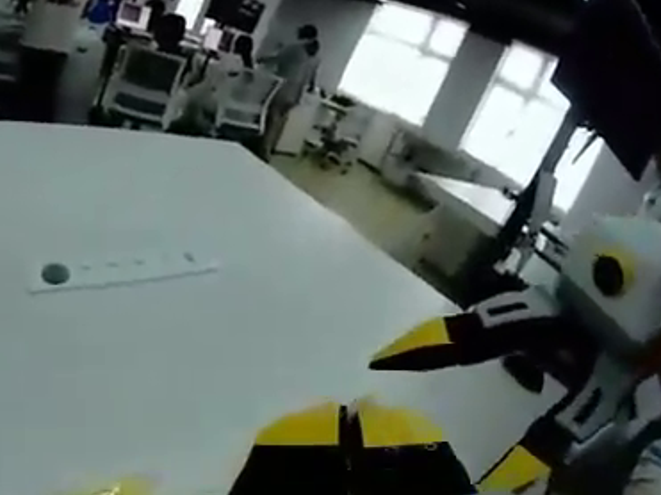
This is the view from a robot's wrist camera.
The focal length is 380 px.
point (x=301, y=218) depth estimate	867 mm
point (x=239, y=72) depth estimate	2731 mm
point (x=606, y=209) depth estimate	3544 mm
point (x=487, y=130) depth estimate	4440 mm
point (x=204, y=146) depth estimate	1028 mm
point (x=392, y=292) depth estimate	727 mm
